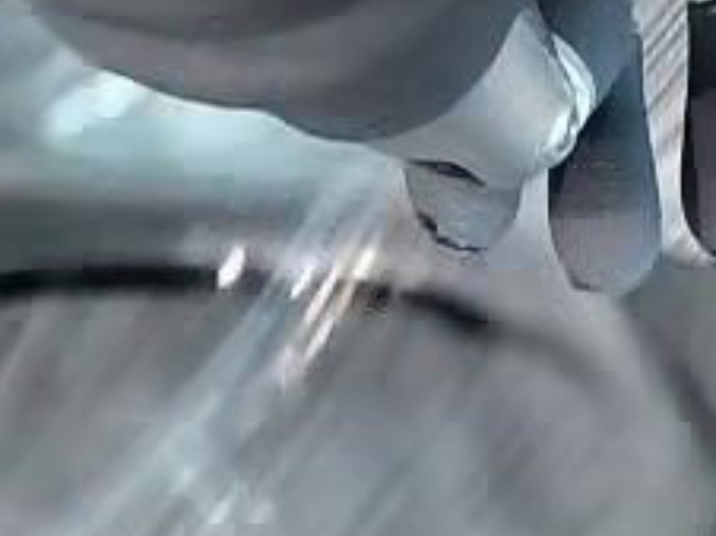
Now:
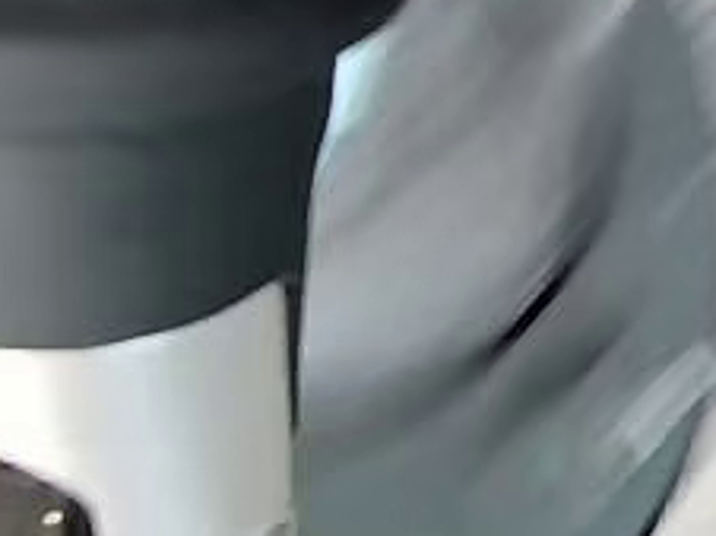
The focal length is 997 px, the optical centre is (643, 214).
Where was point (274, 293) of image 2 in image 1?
on the gripper
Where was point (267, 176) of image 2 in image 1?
on the gripper
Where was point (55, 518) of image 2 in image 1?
on the gripper
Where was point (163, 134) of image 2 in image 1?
on the gripper
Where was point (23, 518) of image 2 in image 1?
on the gripper
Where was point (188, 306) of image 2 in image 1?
on the gripper
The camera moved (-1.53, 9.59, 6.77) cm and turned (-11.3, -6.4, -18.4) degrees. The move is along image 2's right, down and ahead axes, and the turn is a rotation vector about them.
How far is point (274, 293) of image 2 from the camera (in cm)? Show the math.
In image 1: it moves with the camera, so can't triangulate
Depth by eye ~ 7.3 cm
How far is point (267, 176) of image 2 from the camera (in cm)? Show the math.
In image 1: it moves with the camera, so can't triangulate
Depth by eye ~ 6.7 cm
